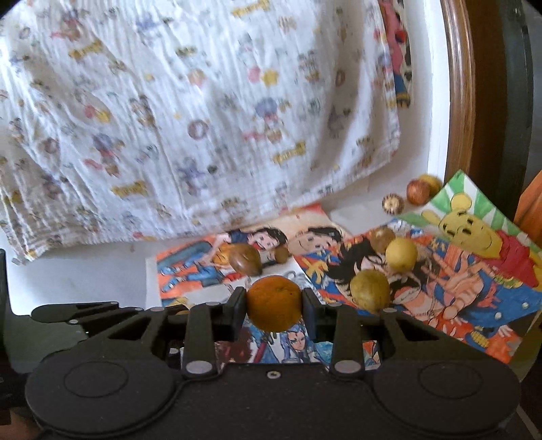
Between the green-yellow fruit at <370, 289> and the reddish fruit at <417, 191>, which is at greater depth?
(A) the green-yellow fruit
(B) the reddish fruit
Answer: (B)
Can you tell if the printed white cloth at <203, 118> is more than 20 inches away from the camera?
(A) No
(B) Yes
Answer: (A)
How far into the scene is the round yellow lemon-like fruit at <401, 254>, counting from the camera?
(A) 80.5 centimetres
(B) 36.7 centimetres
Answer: (B)
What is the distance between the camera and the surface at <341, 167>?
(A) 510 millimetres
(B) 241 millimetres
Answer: (A)
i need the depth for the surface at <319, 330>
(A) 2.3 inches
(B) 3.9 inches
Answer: (B)
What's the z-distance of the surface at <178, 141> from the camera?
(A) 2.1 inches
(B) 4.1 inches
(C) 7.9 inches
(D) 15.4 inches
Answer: (D)
